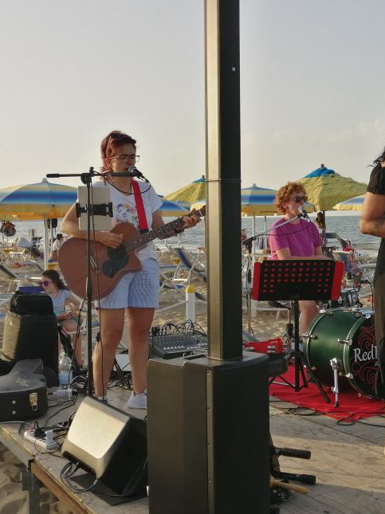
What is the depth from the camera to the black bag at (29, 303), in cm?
510.5
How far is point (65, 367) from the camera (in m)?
5.04
